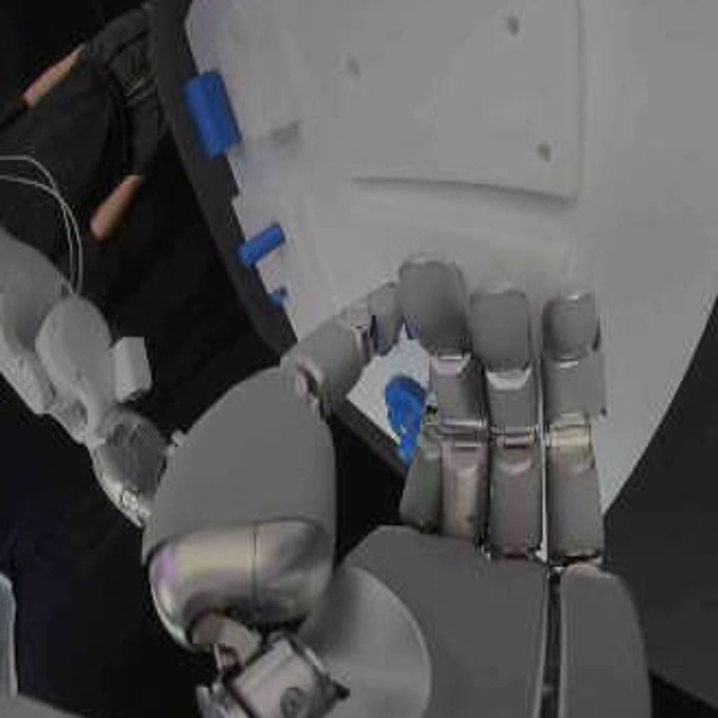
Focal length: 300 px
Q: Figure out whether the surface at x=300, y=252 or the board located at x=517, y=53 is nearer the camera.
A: The board located at x=517, y=53 is nearer the lens.
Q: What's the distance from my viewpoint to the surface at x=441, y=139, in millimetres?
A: Looks like 92 millimetres.
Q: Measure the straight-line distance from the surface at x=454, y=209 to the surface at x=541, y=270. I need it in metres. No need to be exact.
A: roughly 0.04 metres
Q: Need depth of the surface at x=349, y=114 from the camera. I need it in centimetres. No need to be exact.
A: The depth is 12 centimetres.
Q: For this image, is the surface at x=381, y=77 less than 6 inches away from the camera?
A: yes
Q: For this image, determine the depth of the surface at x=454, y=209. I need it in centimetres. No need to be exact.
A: About 11 centimetres.
